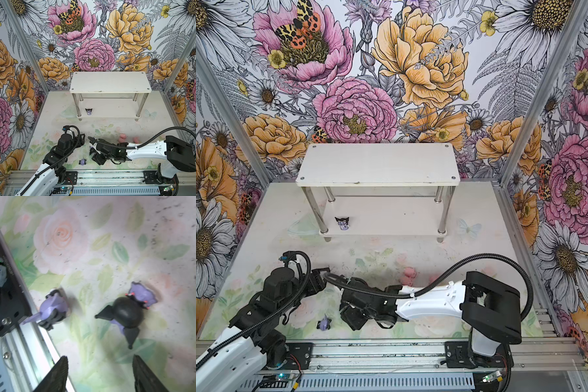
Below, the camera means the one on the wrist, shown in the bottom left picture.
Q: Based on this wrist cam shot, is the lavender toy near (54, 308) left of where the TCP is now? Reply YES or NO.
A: YES
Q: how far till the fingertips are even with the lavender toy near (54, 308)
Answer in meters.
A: 0.049 meters
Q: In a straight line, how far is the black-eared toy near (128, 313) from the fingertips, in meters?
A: 0.050 meters
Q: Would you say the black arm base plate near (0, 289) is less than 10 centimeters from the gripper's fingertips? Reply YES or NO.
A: NO
